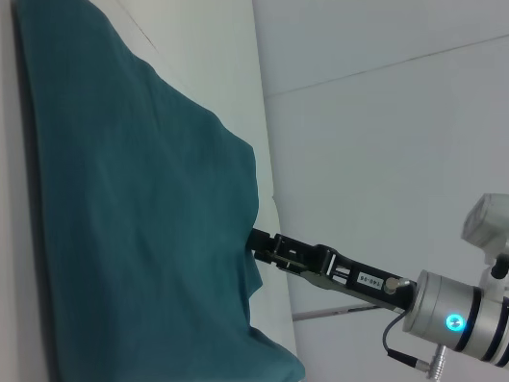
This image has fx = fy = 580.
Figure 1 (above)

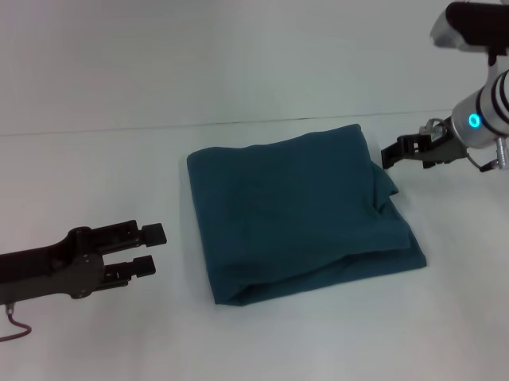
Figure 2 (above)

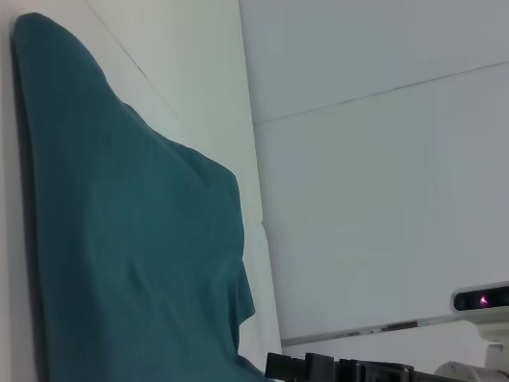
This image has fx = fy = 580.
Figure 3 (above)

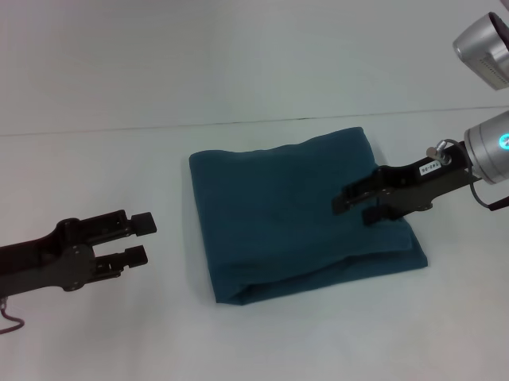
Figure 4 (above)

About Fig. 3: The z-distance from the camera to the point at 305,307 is eighty-eight centimetres.
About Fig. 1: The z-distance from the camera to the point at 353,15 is one hundred centimetres.
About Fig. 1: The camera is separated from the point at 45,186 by thirty centimetres.
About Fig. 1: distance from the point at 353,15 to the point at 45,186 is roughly eighty centimetres
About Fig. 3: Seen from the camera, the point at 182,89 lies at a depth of sixty-four centimetres.
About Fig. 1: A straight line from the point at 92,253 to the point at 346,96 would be seventy-two centimetres long.
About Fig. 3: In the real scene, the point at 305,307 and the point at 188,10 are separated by forty-six centimetres, point to point.
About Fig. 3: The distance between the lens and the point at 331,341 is eighty-five centimetres.
